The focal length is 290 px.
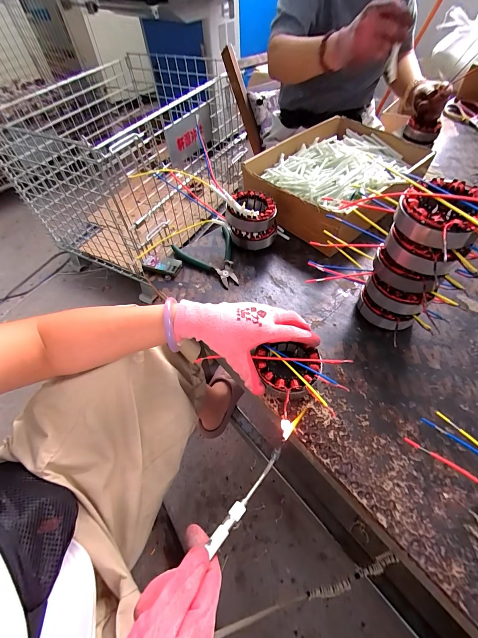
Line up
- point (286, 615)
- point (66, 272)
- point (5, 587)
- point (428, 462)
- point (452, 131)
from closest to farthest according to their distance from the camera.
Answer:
point (5, 587)
point (428, 462)
point (286, 615)
point (452, 131)
point (66, 272)

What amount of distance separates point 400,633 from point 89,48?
309.4cm

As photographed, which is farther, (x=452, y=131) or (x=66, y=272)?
(x=66, y=272)

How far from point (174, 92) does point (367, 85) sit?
0.945 metres

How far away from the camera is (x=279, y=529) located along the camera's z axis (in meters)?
0.730

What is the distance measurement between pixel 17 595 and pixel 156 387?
244 millimetres

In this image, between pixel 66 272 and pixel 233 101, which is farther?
pixel 66 272

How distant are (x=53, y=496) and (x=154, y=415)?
15.6 centimetres

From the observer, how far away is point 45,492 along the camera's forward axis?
0.329 meters

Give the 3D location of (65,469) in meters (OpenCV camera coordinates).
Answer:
(-0.220, 0.191, 0.365)

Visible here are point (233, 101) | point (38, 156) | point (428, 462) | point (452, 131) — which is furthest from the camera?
point (233, 101)

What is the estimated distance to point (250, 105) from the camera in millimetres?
1066

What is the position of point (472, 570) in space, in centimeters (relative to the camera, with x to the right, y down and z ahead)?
(22.2, 23.9, 27.3)

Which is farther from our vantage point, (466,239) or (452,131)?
(452,131)

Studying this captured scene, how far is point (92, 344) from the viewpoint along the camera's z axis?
34.5cm

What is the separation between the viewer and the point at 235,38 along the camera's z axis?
1651 mm

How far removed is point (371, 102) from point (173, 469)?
116.0cm

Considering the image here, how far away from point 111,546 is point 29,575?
0.106 m

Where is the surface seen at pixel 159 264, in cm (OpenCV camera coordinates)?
(-14.4, -9.8, 51.8)

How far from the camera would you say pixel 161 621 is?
8.19 inches

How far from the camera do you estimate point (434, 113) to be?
0.724 meters

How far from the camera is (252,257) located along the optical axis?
21.51 inches

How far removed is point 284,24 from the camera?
2.301 feet
